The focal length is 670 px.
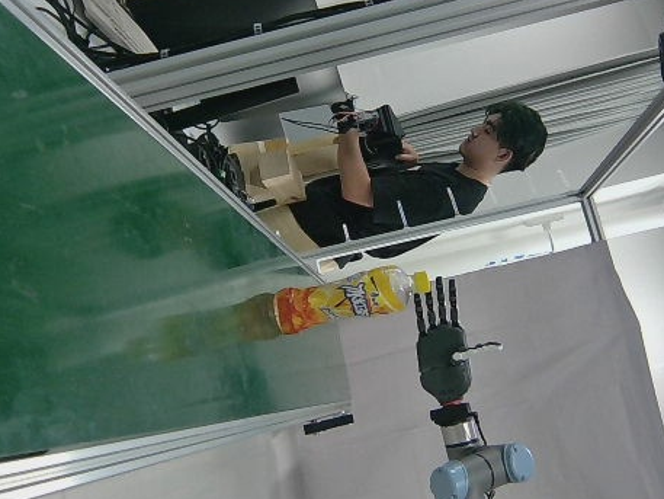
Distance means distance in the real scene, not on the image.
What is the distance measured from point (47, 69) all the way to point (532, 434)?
162.5 centimetres

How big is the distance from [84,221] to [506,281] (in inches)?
61.70

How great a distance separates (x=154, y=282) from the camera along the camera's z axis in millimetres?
508

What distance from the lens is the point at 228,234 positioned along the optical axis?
79.5cm

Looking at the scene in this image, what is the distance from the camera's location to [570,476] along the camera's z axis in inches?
67.33

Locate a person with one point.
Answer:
(390, 181)

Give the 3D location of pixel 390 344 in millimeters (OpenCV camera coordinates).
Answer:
(158, 256, 1834)

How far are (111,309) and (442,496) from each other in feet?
3.353

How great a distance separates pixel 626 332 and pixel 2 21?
5.689 feet

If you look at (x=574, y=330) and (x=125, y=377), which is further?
(x=574, y=330)

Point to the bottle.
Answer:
(345, 300)

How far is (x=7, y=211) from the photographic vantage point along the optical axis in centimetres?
32.1

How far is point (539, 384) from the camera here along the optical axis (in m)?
1.765

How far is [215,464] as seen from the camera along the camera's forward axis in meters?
1.173

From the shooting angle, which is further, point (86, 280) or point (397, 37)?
point (397, 37)

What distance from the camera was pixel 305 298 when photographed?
1.037 m

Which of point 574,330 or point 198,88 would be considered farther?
point 574,330

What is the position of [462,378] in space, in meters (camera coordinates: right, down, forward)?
(0.284, 0.280, 1.464)

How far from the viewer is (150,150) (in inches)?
22.24
